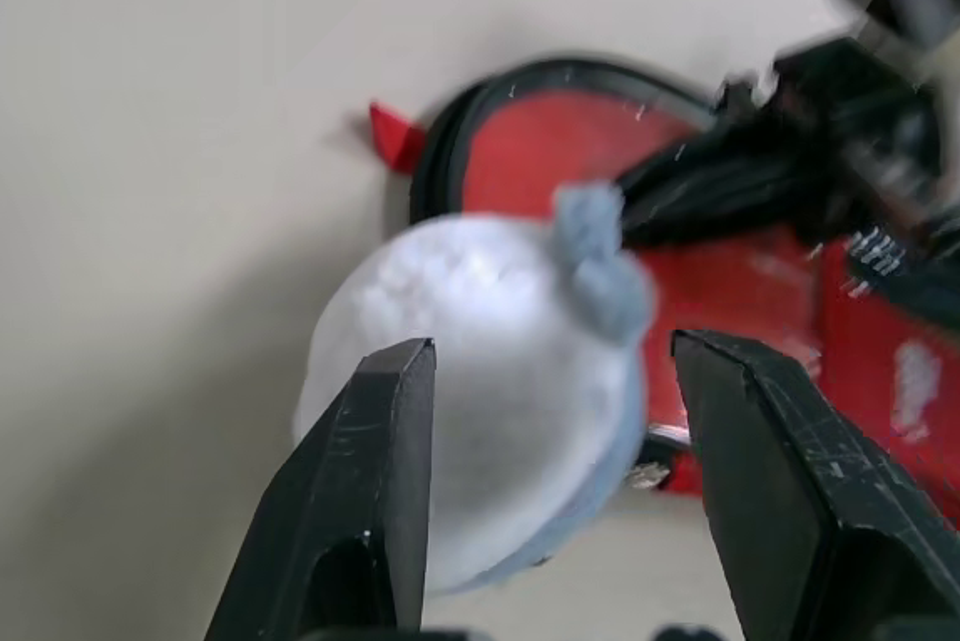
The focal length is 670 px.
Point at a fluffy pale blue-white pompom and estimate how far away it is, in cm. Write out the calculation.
Position in the image: (489, 375)
Opposite edges: (425, 221), (539, 561)
Span in the image = √((539 − 425)² + (561 − 221)²) = 359 px
Physical span ≈ 6.8 cm
Distance from the camera = focal length × physical span ÷ span in the image = 670 × 6.8 ÷ 359 = 12.7 cm
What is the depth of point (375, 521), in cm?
6.2
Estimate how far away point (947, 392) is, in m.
0.236
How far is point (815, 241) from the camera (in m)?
0.210
